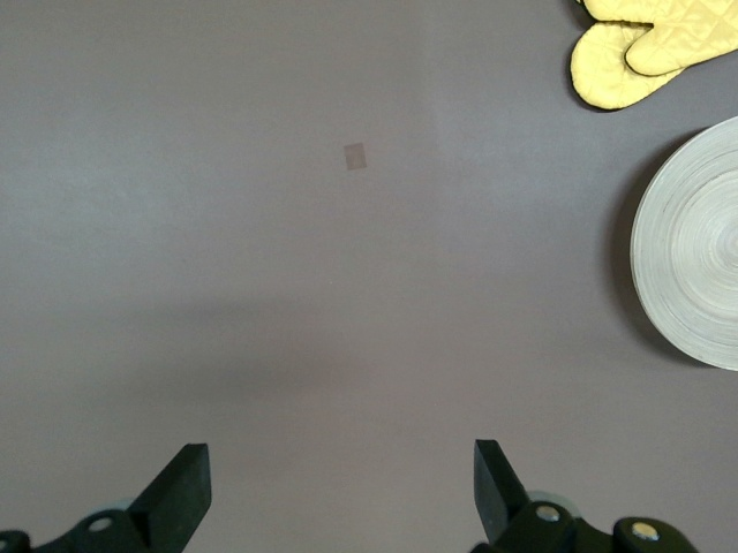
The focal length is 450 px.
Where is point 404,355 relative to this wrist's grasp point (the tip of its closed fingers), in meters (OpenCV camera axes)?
(0.051, 0.032, 0.408)

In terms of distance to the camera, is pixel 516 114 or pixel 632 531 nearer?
pixel 632 531

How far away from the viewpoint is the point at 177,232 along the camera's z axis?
0.560 meters

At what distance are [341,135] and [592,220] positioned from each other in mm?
323

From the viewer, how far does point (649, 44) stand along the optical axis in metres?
0.494

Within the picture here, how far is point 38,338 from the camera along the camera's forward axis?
0.583 m

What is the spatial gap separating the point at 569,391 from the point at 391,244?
11.69 inches

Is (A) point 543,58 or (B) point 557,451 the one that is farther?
(B) point 557,451

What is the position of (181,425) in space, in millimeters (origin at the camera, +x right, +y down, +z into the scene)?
(-255, 193, 594)

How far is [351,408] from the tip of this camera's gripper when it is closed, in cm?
43.2

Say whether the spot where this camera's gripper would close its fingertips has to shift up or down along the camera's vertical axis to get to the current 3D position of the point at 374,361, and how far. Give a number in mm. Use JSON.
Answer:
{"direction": "down", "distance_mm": 40}

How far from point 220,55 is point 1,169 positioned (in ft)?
1.026

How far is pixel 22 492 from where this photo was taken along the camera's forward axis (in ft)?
2.009

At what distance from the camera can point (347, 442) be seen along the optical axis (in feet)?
1.934

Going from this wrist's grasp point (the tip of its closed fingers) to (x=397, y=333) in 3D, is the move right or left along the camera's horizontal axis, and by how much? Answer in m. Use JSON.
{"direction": "right", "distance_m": 0.042}

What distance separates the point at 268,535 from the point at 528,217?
548 millimetres

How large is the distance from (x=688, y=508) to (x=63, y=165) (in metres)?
0.923

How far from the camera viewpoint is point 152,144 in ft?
1.796

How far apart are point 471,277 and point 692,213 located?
267mm

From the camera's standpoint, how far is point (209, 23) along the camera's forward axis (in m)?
0.528

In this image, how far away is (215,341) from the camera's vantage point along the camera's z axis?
22.70 inches

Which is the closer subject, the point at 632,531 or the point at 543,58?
the point at 632,531

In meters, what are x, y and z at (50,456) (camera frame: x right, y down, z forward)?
(-0.440, 0.240, 0.605)

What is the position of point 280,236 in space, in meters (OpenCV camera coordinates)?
(-0.114, -0.056, 0.556)

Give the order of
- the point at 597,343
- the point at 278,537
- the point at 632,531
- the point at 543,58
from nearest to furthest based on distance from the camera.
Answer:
the point at 632,531 → the point at 543,58 → the point at 597,343 → the point at 278,537

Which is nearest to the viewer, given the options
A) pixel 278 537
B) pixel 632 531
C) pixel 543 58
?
pixel 632 531

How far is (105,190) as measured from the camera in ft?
1.825
